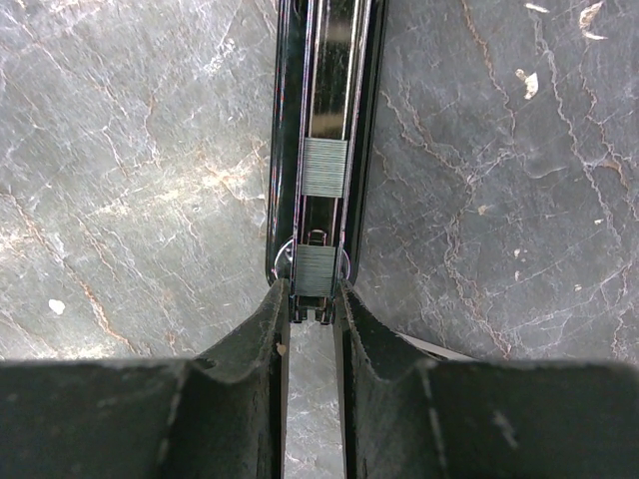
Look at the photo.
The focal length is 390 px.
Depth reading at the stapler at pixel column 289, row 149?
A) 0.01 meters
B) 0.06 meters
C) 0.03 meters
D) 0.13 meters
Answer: D)
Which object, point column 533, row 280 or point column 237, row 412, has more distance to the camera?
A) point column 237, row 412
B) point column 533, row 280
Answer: B)
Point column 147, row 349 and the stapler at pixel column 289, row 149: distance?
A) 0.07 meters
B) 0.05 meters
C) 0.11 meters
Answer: C)
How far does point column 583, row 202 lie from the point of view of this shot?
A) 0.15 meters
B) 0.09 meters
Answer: A)
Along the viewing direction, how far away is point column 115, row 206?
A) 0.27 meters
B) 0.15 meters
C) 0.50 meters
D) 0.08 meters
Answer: B)
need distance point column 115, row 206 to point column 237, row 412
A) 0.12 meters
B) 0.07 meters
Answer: A)
